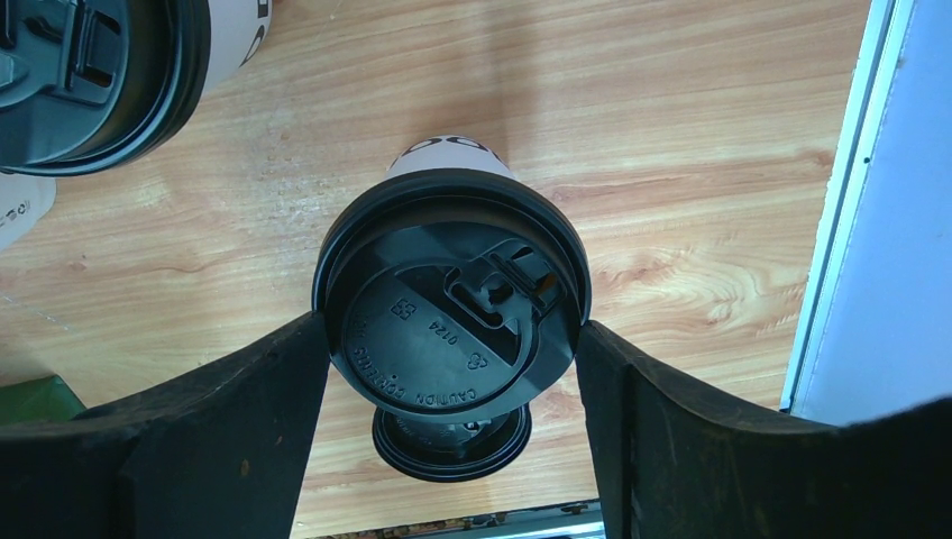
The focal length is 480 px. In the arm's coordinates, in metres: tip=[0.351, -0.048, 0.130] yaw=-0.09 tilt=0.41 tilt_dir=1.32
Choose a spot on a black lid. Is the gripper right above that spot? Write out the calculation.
Black lid: pixel (450, 281)
Spot straight below the gripper: (452, 325)
Offset right in the picture ~ 0.000 m
Offset up in the picture ~ 0.018 m
Picture right, in the arm's axes = (cos(yaw), sin(yaw)) = (cos(-0.09), sin(-0.09)) = (0.996, -0.090)
Picture up, in the arm's axes = (-sin(yaw), cos(yaw)) = (0.090, 0.996)
Move = offset right * picture right + offset up * picture up = 0.000 * (0.996, -0.090) + 0.018 * (0.090, 0.996) = (0.002, 0.018) m
Goal = tip + move = (0.351, -0.048) + (0.002, 0.018) = (0.353, -0.030) m
Distance to move = sqrt(0.002**2 + 0.018**2) = 0.018 m
Lined up (within 0.02 m)? 0.018 < 0.02, so yes
